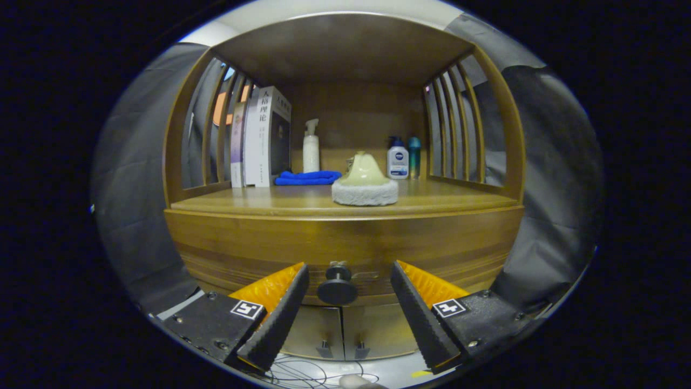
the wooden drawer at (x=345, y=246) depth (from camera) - 0.16 m
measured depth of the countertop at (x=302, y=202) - 0.19 m
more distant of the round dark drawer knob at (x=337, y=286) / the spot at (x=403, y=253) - the spot at (x=403, y=253)
